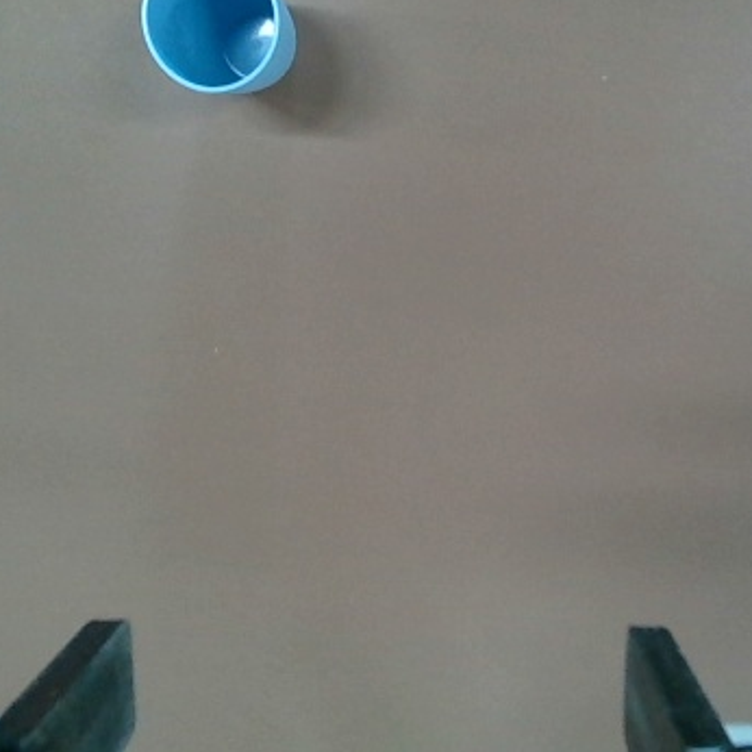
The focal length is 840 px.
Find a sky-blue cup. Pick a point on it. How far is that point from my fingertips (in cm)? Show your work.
Where the fingertips would meet: pixel (387, 646), depth ~ 16.4 cm
Sky-blue cup: pixel (216, 22), depth ~ 55.4 cm
Ahead = object depth - fingertip depth = 55.4 - 16.4 = 39.0 cm
Right of the fingertips ~ -13.9 cm
Down from the fingertips ~ -27.0 cm
Distance = sqrt(ahead**2 + right**2 + down**2) = sqrt(39.0**2 + (-13.9)**2 + (-27.0)**2) = 49.4 cm
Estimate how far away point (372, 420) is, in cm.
62.9
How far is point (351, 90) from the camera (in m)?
0.580
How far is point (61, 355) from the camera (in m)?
0.627
